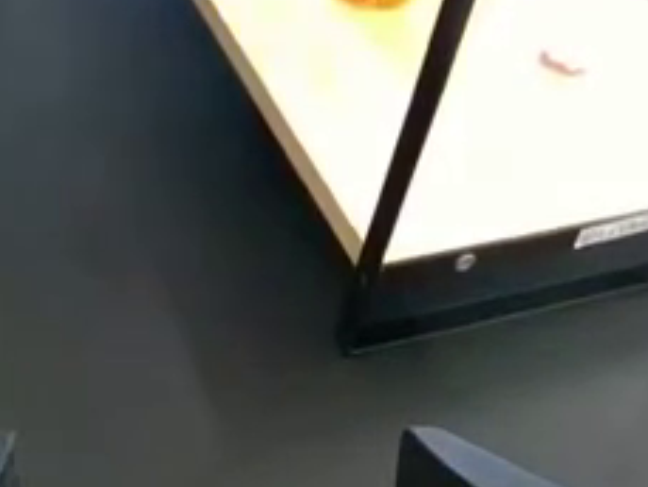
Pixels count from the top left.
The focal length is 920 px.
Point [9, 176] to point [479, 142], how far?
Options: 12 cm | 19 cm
19 cm
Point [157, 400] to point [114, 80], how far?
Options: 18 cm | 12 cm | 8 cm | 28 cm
18 cm
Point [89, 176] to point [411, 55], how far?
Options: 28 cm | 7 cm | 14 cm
14 cm
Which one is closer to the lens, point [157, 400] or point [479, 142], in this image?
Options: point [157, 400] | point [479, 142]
point [157, 400]
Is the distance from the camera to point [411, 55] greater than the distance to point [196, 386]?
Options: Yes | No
Yes
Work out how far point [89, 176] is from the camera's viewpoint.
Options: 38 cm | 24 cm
38 cm
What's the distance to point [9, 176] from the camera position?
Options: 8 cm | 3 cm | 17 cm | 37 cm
37 cm
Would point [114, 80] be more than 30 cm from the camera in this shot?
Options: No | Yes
Yes
